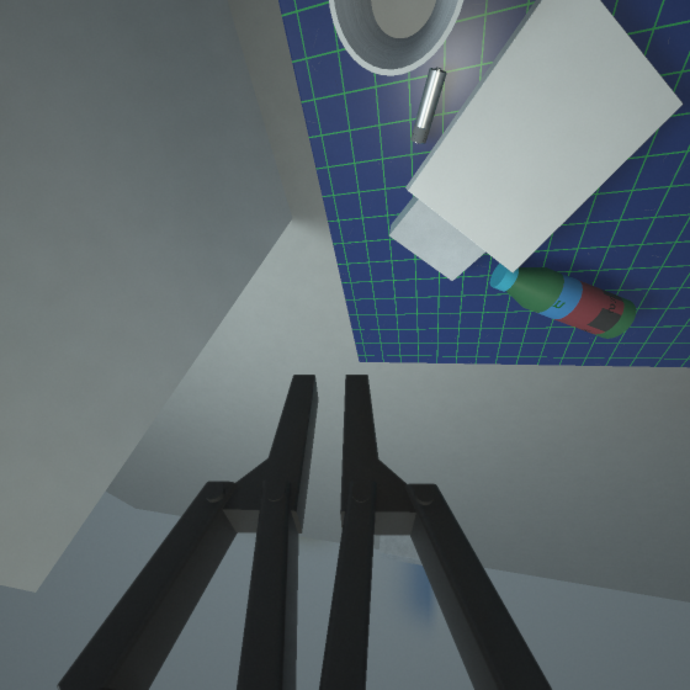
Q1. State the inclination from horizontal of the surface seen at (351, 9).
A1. Roughly 82°

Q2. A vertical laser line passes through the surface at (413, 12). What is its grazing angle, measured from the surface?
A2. Roughly 90°

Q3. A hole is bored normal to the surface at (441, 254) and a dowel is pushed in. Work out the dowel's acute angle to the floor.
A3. Roughly 90°

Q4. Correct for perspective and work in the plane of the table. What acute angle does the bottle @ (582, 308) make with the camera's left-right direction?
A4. Roughly 17°

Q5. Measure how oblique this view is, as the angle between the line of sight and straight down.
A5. Roughly 47°

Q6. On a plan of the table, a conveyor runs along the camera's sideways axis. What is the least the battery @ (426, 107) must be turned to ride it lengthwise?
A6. Roughly 81°

